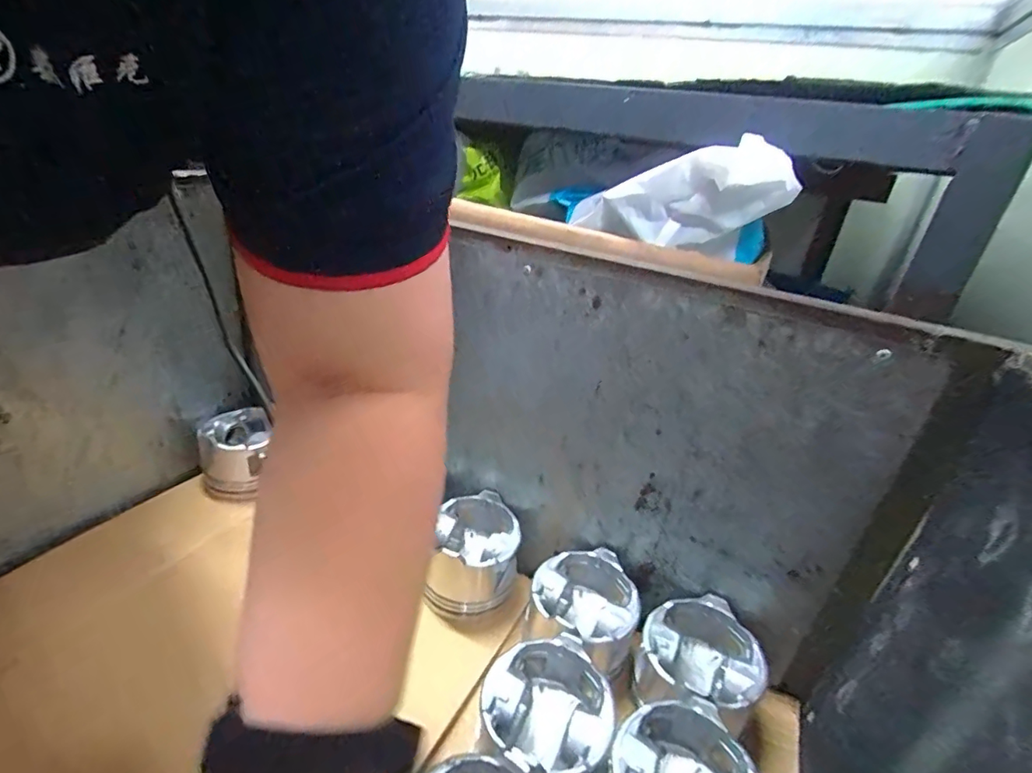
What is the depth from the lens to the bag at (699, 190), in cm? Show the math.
Edges: (579, 227), (775, 146)
Real size parallel to the image plane: about 18.1 cm
Size in the image = sqrt((775 - 579)^2 + (227 - 146)^2) = 212 px
Focal length: about 500 px
Distance from the camera = focal length * real size / size in the image = 500 * 18.1 / 212 = 42.7 cm
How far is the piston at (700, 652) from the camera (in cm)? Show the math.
Edges: (634, 669), (767, 669)
Real size parallel to the image plane: about 11.5 cm
Size in the image = 767 - 634 = 133 px
Distance from the camera = focal length * real size / size in the image = 500 * 11.5 / 133 = 43.2 cm
